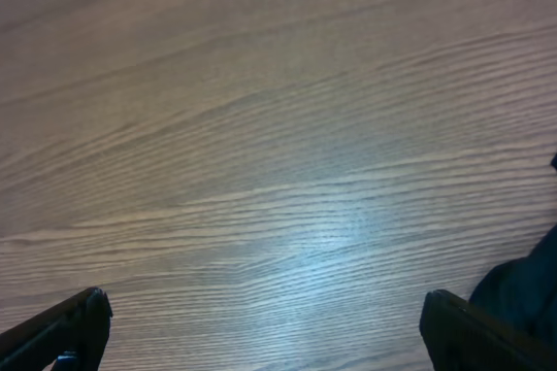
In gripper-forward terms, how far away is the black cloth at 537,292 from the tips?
0.122 metres
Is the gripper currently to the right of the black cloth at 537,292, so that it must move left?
no
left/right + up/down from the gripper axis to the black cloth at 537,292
0.204 metres right, 0.106 metres down
